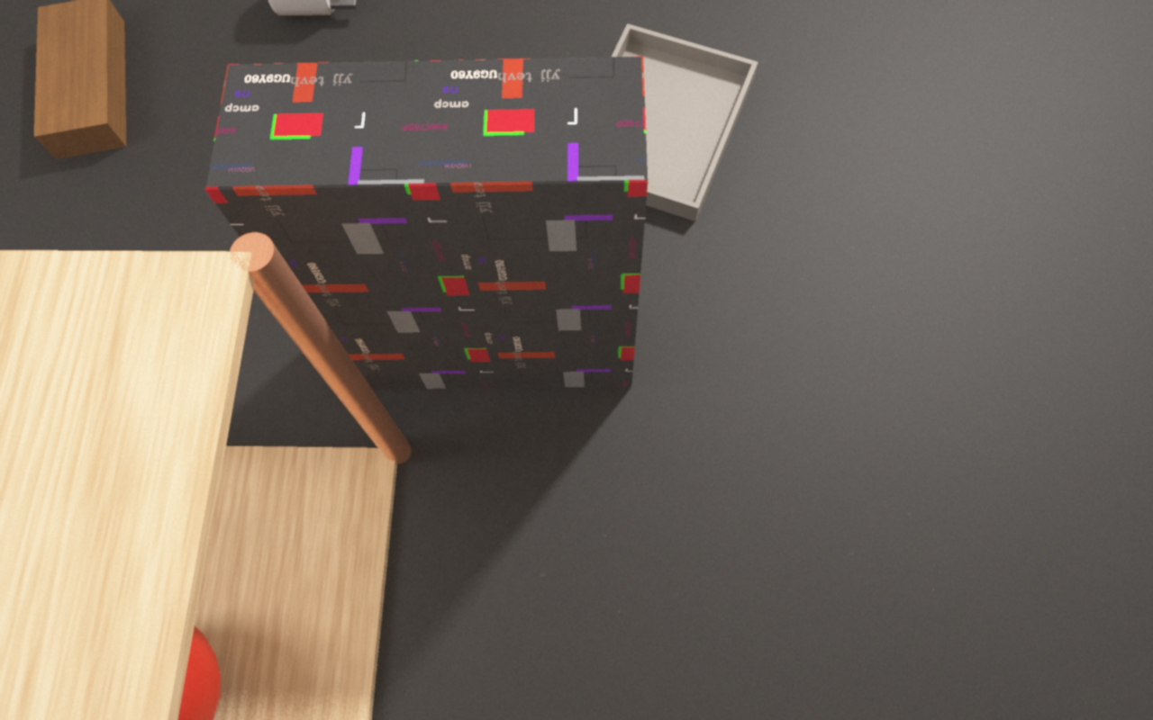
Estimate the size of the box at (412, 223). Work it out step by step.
Real size ≈ 16.6 cm
Endpoints: (232, 225), (644, 221)
Size in pixels = sqrt((644 - 232)^2 + (225 - 221)^2) = 412 px
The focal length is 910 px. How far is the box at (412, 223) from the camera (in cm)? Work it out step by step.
Depth = focal length * real size / size in pixels = 910 * 16.6 / 412 = 36.7 cm
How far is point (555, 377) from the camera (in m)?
0.522
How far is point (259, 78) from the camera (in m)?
0.360
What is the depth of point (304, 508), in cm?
50.8
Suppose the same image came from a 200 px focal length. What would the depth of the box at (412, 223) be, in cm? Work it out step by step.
Depth = focal length * real size / size in pixels = 200 * 16.6 / 412 = 8.1 cm
